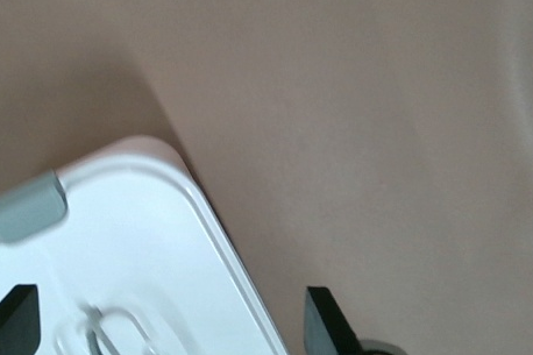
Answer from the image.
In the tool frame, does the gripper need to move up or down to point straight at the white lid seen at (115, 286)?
Down.

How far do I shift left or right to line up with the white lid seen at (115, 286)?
Left 5.5 centimeters.

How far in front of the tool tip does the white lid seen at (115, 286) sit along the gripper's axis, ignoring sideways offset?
About 17.5 centimeters.

